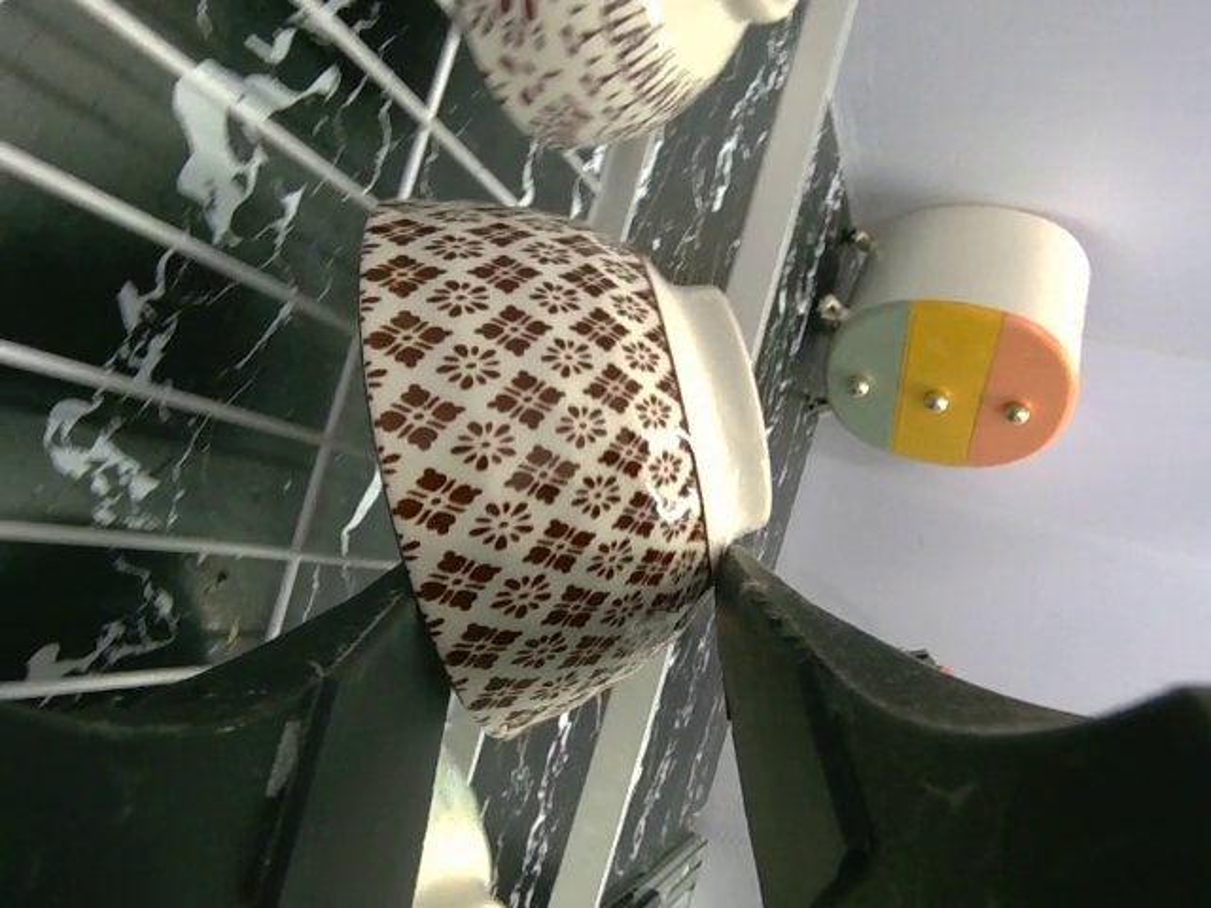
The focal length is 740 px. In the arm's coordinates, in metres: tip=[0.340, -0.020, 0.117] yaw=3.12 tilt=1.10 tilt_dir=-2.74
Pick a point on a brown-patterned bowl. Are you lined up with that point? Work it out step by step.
Brown-patterned bowl: pixel (551, 473)
Going straight down, the gripper lands at: (230, 433)
Gap right in the image ≈ -0.026 m (measured in the arm's xy plane; from this camera angle, the point appears right of the landing spot)
Gap up in the image ≈ 0.033 m (measured in the arm's xy plane; from this camera angle, the point appears below the landing spot)
Image right, in the arm's axes = (cos(yaw), sin(yaw)) = (cos(3.12), sin(3.12)) = (-1.000, 0.022)
Image up, in the arm's axes = (-sin(yaw), cos(yaw)) = (-0.022, -1.000)
Move = gap right * image right + gap up * image up = -0.026 * (-1.000, 0.022) + 0.033 * (-0.022, -1.000) = (0.025, -0.034) m
Target = tip + move = (0.340, -0.020) + (0.025, -0.034) = (0.365, -0.054) m
Distance to move = sqrt(0.025^2 + (-0.034)^2) = 0.042 m
Lined up (within 0.02 m)? 0.042 >= 0.02, so no
